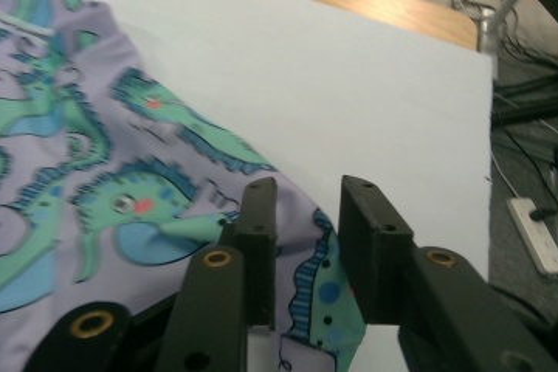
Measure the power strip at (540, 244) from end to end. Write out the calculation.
Actual size: about 20.2 cm
Endpoints: (516, 196), (555, 274)
Size in the image = sqrt((555 - 516)^2 + (274 - 196)^2) = 87 px
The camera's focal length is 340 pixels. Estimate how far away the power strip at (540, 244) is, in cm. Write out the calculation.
Depth = focal length * actual size / size in the image = 340 * 20.2 / 87 = 78.9 cm
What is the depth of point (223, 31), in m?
0.233
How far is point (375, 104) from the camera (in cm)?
21.5
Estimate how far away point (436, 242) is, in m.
0.169
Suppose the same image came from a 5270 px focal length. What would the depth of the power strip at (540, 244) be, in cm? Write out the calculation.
Depth = focal length * actual size / size in the image = 5270 * 20.2 / 87 = 1223.6 cm
